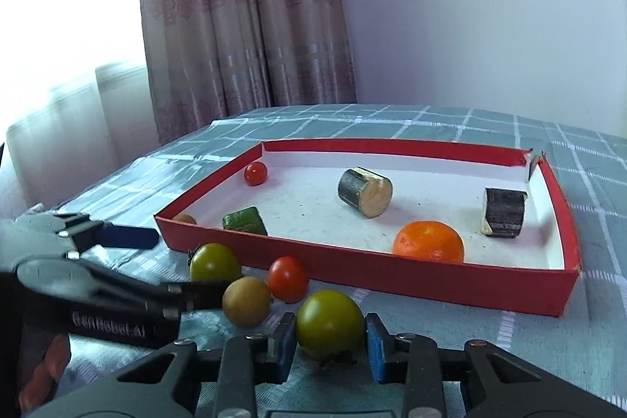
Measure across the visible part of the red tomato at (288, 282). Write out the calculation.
Real size ≈ 2.9 cm
Opposite edges: (277, 259), (297, 301)
Size in pixels = √((297 − 277)² + (301 − 259)²) = 47 px
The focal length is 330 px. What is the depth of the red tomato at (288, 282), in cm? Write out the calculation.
Depth = focal length × real size / size in pixels = 330 × 2.9 / 47 = 20.4 cm
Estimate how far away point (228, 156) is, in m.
0.488
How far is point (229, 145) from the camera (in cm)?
54.3
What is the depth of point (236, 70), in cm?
95.1
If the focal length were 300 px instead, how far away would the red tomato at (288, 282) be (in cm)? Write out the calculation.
Depth = focal length × real size / size in pixels = 300 × 2.9 / 47 = 18.5 cm
